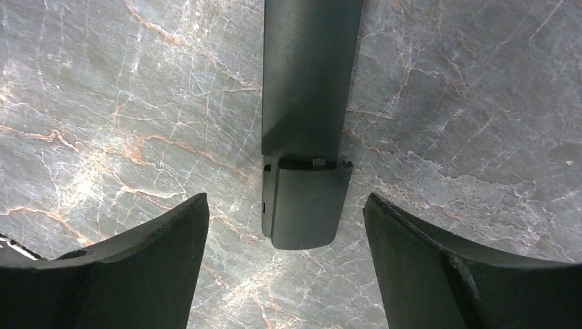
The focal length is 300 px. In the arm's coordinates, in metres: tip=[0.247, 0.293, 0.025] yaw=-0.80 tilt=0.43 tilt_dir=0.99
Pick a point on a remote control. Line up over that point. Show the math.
Remote control: at (309, 83)
Spot straight below the gripper: (286, 198)
Offset right in the picture: about 0.010 m
Offset up in the picture: about 0.057 m
Picture right, in the arm's axes = (cos(yaw), sin(yaw)) = (cos(-0.80), sin(-0.80)) = (0.697, -0.717)
Picture up, in the arm's axes = (-sin(yaw), cos(yaw)) = (0.717, 0.697)
Move = offset right * picture right + offset up * picture up = 0.010 * (0.697, -0.717) + 0.057 * (0.717, 0.697) = (0.048, 0.033) m
New position = tip + move = (0.247, 0.293) + (0.048, 0.033) = (0.295, 0.326) m
Length of the move = sqrt(0.048^2 + 0.033^2) = 0.058 m
Lined up to begin with (within 0.02 m)? 0.058 >= 0.02, so no
